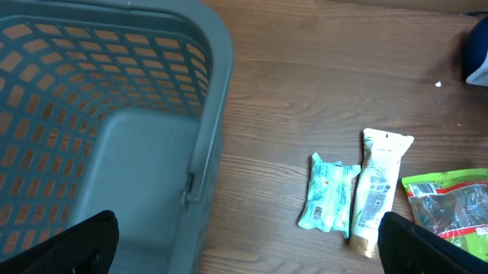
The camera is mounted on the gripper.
jaw tip to the grey plastic lattice basket at pixel (x=116, y=65) distance	30.8 cm
sideways alignment to the teal packet at pixel (x=328, y=205)	right by 13.5 cm
the teal packet at pixel (x=328, y=205) distance along gripper axis	24.1 cm
